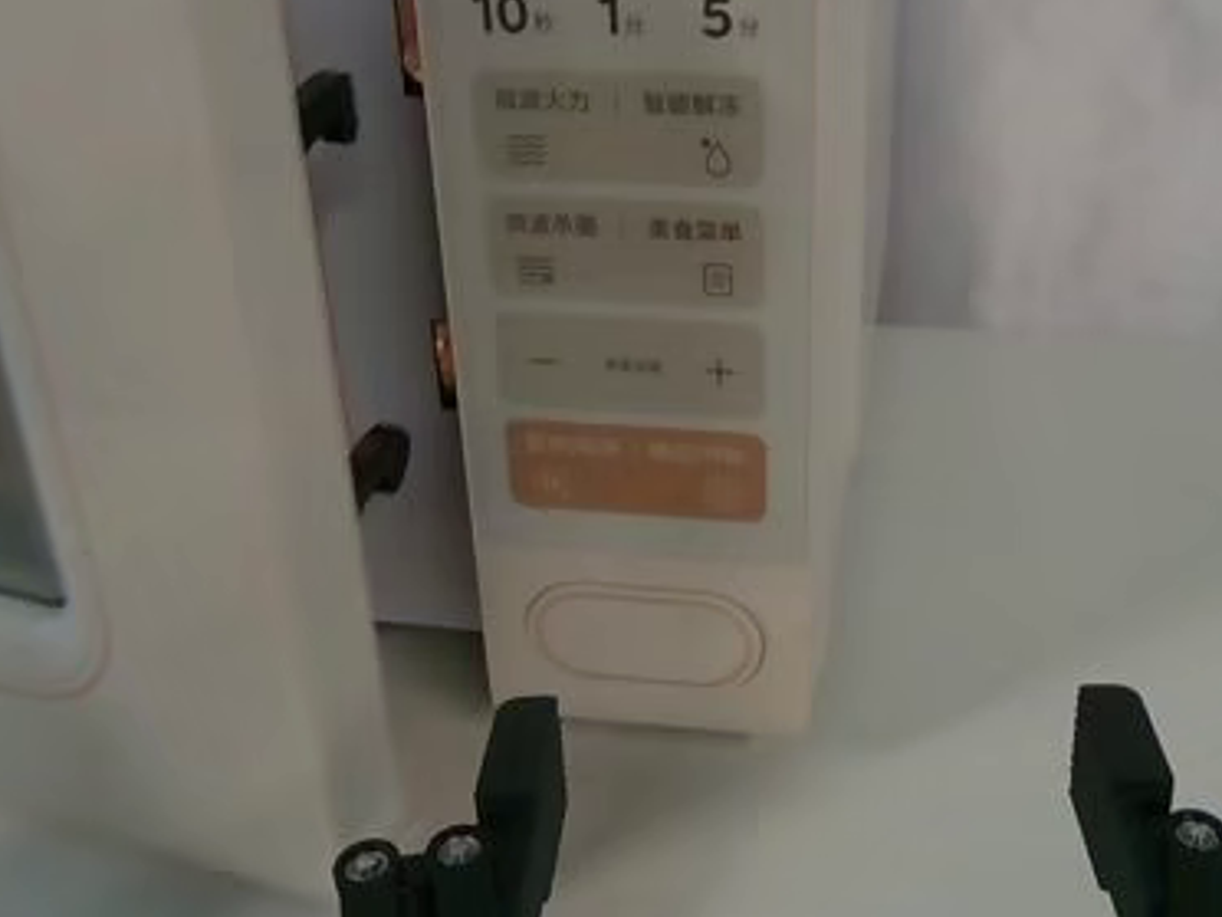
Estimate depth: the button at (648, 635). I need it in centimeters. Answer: Somewhere near 30.8 cm.
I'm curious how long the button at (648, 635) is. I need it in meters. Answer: Looks like 0.058 m.
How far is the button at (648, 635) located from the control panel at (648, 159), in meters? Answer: approx 0.119 m
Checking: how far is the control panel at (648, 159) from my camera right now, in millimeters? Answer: Roughly 258 mm.
